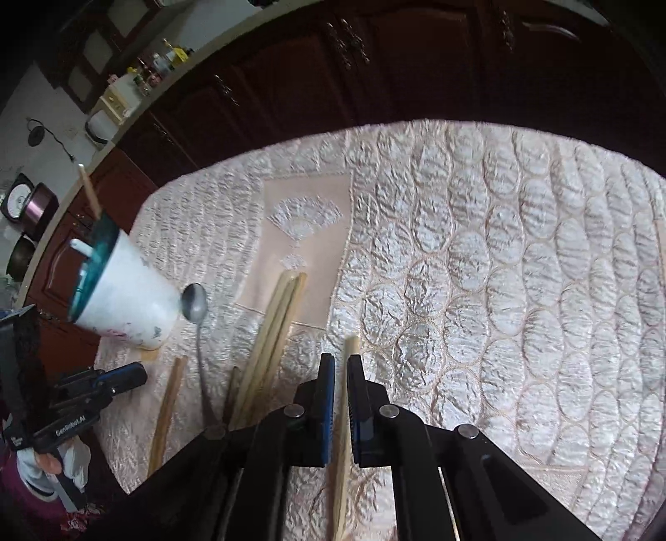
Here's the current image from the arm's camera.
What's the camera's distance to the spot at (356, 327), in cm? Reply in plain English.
The spot at (356, 327) appears at a camera distance of 17.5 cm.

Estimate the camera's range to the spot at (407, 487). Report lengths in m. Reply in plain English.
The estimated depth of the spot at (407, 487) from the camera is 0.045 m.

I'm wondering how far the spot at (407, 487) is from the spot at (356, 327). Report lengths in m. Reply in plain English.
The 3D distance between the spot at (356, 327) and the spot at (407, 487) comes to 0.132 m.

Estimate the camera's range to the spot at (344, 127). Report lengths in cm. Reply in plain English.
From the lens, the spot at (344, 127) is about 70.3 cm away.

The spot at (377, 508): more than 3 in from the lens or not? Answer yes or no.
yes

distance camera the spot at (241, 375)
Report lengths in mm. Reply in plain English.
The depth of the spot at (241, 375) is 188 mm.

